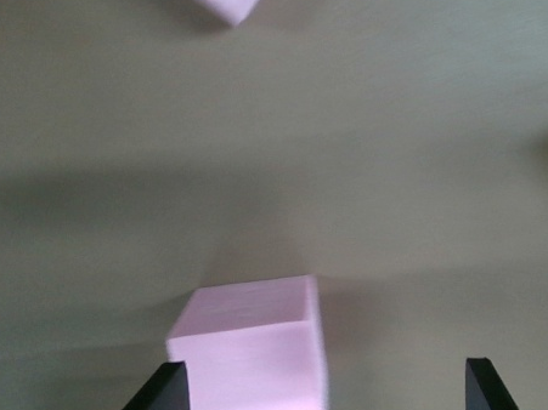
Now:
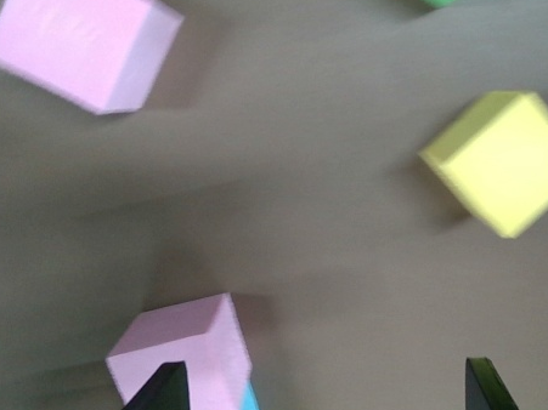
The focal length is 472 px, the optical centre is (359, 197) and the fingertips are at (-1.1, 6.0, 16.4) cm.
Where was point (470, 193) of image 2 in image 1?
out of view
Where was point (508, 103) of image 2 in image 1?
out of view
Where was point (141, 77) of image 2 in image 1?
out of view
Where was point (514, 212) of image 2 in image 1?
out of view
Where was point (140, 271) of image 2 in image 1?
[208, 233]
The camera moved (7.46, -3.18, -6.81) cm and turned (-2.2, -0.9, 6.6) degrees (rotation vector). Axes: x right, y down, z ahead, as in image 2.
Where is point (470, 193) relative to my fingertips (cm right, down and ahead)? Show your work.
In image 1: out of view, so can't triangulate
Estimated depth ≈ 27.0 cm
Right of the camera = (x - centre x) * depth / focal length = (470 - 359) * 27.0 / 472 = 6.3 cm
Down from the camera = (y - centre y) * depth / focal length = (193 - 197) * 27.0 / 472 = -0.2 cm
Offset = (right, down, depth) - fingertips = (6.3, -0.2, 27.0) - (-1.1, 6.0, 16.4) = (7.4, -6.2, 10.6) cm
Would closing now pinch that exact spot? no
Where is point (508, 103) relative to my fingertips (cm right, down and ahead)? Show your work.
In image 1: out of view, so can't triangulate
Estimated depth ≈ 26.5 cm
Right of the camera = (x - centre x) * depth / focal length = (508 - 359) * 26.5 / 472 = 8.4 cm
Down from the camera = (y - centre y) * depth / focal length = (103 - 197) * 26.5 / 472 = -5.3 cm
Offset = (right, down, depth) - fingertips = (8.4, -5.3, 26.5) - (-1.1, 6.0, 16.4) = (9.5, -11.3, 10.1) cm
Would closing now pinch that exact spot? no
